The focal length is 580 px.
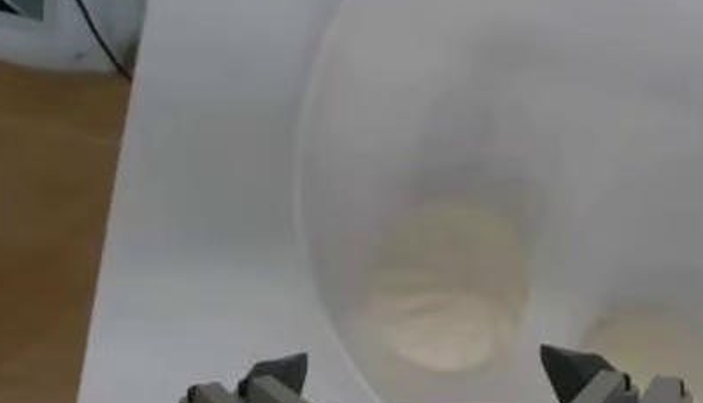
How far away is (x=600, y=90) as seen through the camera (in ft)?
0.945

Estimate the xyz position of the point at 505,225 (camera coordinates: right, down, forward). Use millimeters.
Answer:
(78, 12, 287)

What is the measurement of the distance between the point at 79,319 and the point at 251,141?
0.913m

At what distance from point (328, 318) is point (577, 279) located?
0.428 feet

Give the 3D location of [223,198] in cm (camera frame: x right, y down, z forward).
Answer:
(-6.3, -0.1, 29.4)

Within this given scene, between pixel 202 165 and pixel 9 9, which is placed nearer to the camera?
pixel 202 165

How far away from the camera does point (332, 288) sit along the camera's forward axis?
10.96 inches

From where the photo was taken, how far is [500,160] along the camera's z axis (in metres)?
0.289

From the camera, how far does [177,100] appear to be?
293 mm

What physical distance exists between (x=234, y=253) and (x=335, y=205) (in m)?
0.059

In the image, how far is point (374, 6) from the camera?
0.897 feet

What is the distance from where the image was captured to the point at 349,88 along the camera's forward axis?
27.7 centimetres

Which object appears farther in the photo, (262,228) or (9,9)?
(9,9)

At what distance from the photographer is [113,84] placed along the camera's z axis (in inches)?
41.19

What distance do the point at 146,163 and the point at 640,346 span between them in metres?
0.270

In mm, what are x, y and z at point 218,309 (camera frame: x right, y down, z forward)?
(-67, 55, 296)

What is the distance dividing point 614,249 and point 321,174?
6.18 inches

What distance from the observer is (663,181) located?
290 mm

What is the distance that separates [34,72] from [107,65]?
24.2 centimetres

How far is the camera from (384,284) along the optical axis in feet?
0.920

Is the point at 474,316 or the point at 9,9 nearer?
the point at 474,316
